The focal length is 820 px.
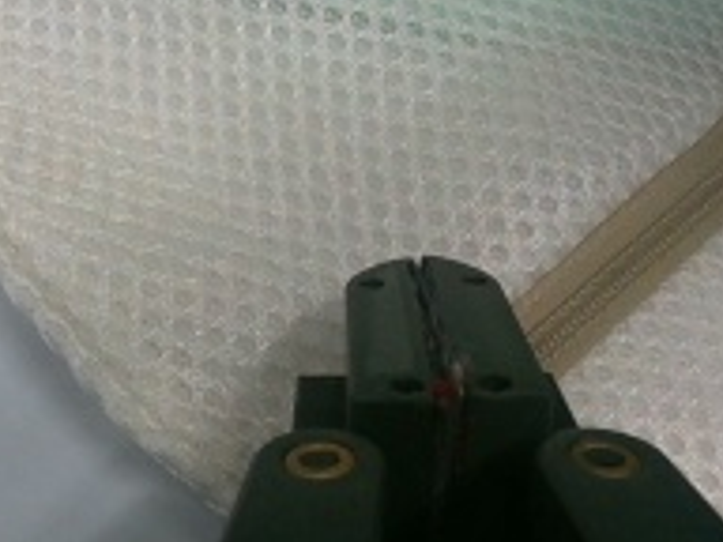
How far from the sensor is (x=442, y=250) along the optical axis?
0.124 metres

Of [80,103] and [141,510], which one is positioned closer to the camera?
[141,510]

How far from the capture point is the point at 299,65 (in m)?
0.135

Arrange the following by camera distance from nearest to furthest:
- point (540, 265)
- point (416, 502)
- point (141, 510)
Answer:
point (416, 502), point (141, 510), point (540, 265)

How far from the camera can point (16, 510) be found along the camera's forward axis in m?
0.103

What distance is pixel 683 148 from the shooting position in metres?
0.140

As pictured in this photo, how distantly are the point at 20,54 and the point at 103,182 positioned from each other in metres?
0.027

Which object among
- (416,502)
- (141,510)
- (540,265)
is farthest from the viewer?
(540,265)

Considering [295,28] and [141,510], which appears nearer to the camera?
[141,510]

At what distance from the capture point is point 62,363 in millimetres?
112

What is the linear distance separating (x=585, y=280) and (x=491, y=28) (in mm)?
49

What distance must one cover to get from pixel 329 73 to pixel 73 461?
7.2 centimetres

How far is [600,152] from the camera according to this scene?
13.6 centimetres

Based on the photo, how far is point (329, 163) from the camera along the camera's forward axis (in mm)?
129

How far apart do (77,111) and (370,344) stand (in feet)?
0.233

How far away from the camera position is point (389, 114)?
134 mm

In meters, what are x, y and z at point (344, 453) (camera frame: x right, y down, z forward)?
(-0.002, 0.016, 0.070)

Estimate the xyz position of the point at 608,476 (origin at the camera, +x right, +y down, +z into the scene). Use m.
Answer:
(0.021, 0.017, 0.069)

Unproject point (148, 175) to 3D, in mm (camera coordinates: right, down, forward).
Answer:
(-33, -15, 125)

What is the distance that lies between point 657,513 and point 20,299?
86mm

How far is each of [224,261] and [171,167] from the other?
1.8cm

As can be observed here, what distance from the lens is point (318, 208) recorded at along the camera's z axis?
12.6cm

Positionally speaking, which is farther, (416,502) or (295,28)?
(295,28)
